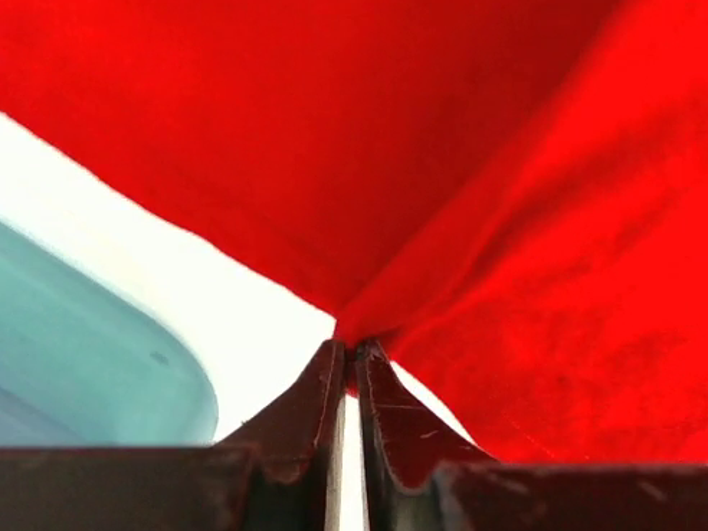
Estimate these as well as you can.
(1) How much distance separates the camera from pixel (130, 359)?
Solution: 9.4 in
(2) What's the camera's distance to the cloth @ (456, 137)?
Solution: 4.8 in
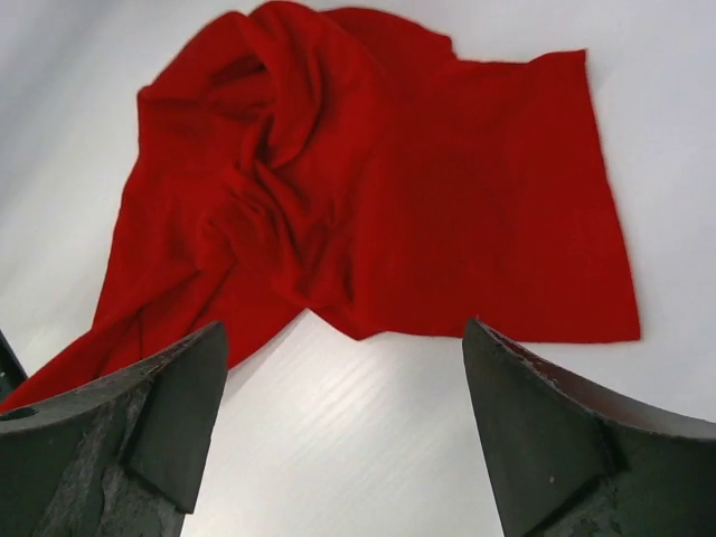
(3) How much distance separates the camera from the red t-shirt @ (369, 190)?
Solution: 10.8 in
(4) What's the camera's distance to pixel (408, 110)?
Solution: 10.8 in
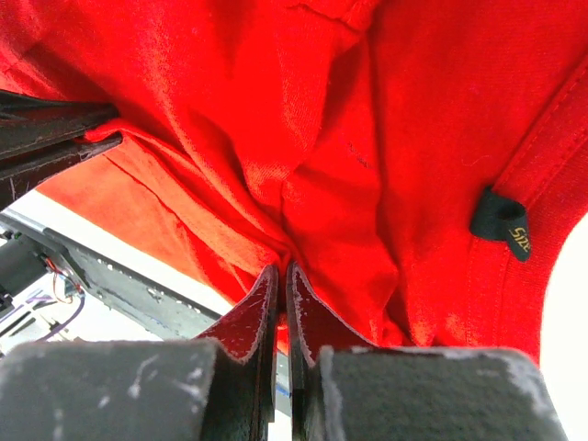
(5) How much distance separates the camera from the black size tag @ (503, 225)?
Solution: 3.7 in
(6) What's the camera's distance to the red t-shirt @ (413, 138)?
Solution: 3.8 in
